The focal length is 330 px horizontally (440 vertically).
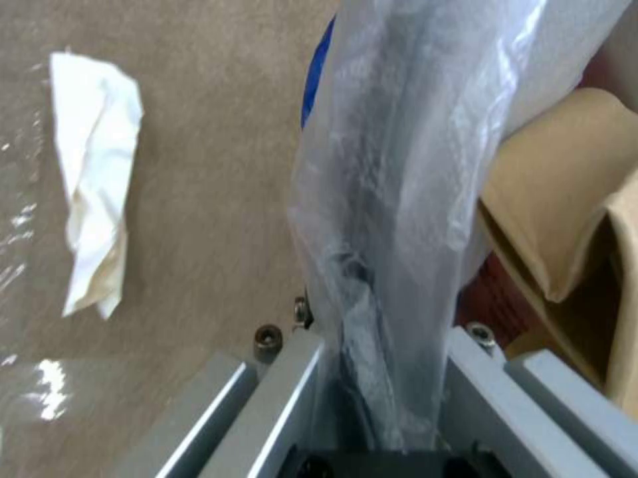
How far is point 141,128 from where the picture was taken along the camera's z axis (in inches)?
15.86

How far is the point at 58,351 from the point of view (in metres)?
0.33

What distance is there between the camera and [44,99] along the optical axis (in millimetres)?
366

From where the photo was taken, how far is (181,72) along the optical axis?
42.6 cm

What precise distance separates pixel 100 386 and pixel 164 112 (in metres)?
0.25

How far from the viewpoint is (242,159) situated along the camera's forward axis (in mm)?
429

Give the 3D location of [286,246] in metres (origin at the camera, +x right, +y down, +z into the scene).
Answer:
(-0.041, 0.008, 0.420)

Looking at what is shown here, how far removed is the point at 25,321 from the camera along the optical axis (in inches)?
12.98

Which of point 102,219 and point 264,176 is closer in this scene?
point 102,219

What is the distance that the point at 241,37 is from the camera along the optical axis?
0.45m

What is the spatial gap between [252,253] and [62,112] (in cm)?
23.2

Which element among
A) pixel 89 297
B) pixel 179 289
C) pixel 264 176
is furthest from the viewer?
pixel 264 176

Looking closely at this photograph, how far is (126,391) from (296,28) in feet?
1.36

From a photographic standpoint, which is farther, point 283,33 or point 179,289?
point 283,33

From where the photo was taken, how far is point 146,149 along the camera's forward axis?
40.0cm

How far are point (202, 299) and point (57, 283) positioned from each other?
0.15m

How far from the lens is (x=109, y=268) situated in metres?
0.33

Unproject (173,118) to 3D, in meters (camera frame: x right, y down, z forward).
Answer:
(-0.185, -0.116, 0.416)

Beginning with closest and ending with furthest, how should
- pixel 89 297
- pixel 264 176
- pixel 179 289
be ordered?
1. pixel 89 297
2. pixel 179 289
3. pixel 264 176

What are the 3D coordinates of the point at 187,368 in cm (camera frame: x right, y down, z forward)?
(-14.5, 10.8, 36.0)

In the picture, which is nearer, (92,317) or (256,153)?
(92,317)

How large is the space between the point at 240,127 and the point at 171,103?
8.9 centimetres

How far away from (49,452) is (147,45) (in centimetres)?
36.1
